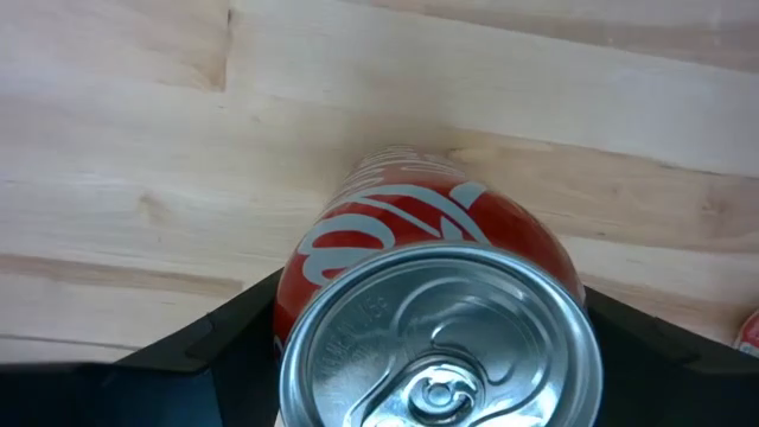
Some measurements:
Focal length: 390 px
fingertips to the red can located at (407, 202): 4.1 centimetres
